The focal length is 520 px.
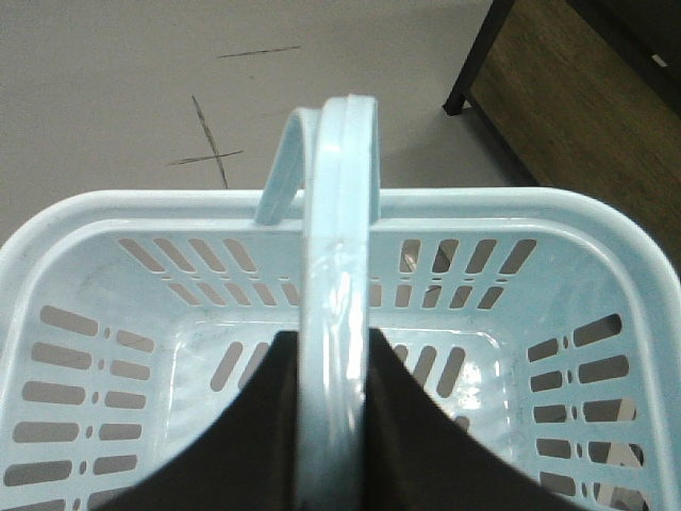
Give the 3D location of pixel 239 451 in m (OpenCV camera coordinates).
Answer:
(-0.013, 0.030, 0.074)

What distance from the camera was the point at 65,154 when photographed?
1.390 m

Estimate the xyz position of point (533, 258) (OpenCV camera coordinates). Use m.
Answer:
(0.096, 0.011, 0.252)

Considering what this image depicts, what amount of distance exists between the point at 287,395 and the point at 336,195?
0.042 metres

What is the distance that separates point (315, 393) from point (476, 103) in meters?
1.623

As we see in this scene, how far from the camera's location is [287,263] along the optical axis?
0.274m

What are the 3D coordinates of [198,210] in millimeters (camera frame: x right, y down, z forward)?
(-60, -11, 236)

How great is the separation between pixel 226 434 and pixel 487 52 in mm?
1590

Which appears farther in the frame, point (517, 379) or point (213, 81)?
point (213, 81)

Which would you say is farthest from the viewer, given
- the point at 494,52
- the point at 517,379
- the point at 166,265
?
the point at 494,52

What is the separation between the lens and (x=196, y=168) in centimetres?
143.7

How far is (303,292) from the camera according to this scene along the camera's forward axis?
103 mm

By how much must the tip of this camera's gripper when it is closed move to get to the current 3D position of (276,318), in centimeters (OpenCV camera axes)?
(-3.8, 2.6, 23.4)

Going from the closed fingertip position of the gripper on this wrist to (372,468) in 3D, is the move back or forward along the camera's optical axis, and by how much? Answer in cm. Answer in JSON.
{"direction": "back", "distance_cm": 3.0}

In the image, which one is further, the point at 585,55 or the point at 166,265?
the point at 585,55

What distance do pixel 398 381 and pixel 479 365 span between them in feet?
0.824

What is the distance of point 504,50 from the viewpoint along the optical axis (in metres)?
1.444

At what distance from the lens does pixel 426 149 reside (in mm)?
1619

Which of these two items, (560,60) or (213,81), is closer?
(560,60)

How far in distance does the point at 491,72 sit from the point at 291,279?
1.395 m

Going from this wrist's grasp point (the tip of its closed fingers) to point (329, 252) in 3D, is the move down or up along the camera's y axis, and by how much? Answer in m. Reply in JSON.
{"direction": "up", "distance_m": 0.027}

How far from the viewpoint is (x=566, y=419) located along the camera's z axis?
0.868ft

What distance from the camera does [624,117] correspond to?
1174mm

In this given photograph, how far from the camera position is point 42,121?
1.437 m

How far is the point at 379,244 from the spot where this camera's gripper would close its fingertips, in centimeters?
13.1

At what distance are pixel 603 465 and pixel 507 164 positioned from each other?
1.501 meters

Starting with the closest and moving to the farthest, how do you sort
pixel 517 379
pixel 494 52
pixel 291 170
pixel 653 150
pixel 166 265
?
pixel 291 170
pixel 166 265
pixel 517 379
pixel 653 150
pixel 494 52
